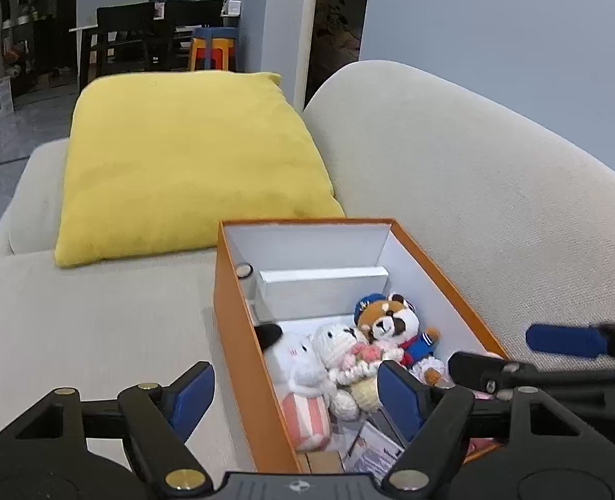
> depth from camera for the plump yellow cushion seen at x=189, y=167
The range from the camera to the plump yellow cushion seen at x=189, y=167 is 22.5 inches.
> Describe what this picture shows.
An open orange-edged box holding soft toys and small items sits on a pale sofa near a yellow cushion, with black gripper parts in the foreground.
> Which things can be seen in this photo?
A sofa, a cushion, an open box of soft toys and other small items, black gripper parts, and some furniture in the background.
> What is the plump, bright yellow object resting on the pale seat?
It is a cushion.
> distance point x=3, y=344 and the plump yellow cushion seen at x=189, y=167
Between point x=3, y=344 and the plump yellow cushion seen at x=189, y=167, the distance is 15.2 inches.
